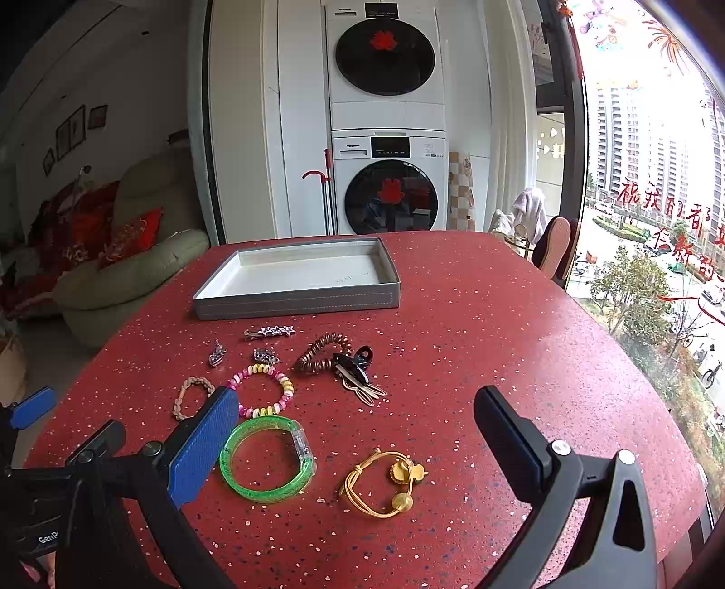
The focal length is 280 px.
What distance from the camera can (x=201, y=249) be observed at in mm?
1156

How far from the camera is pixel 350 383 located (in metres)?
0.257

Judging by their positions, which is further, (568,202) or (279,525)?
(568,202)

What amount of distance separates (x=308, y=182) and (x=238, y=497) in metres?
1.470

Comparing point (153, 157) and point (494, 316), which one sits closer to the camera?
point (494, 316)

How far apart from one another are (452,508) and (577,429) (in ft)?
0.458

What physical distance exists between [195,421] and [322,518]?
0.126 meters

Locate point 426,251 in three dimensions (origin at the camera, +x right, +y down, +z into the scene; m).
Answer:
(0.147, -0.119, 0.555)

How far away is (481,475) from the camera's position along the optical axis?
0.534ft

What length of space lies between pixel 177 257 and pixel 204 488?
1048 millimetres

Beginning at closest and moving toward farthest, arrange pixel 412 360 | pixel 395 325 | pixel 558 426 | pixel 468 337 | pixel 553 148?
pixel 558 426 < pixel 412 360 < pixel 468 337 < pixel 395 325 < pixel 553 148

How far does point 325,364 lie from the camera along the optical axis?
0.859 feet

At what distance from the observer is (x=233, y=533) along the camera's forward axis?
13.0 centimetres

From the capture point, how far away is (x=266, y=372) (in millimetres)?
267

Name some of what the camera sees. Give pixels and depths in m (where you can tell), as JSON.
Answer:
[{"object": "bench", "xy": [499, 317], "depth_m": 0.336}, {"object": "green bangle", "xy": [268, 460]}]

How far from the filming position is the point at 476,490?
15.3 cm

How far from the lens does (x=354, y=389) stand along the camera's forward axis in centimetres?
24.9

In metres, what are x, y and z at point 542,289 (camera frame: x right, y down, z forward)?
(0.317, -0.034, 0.394)
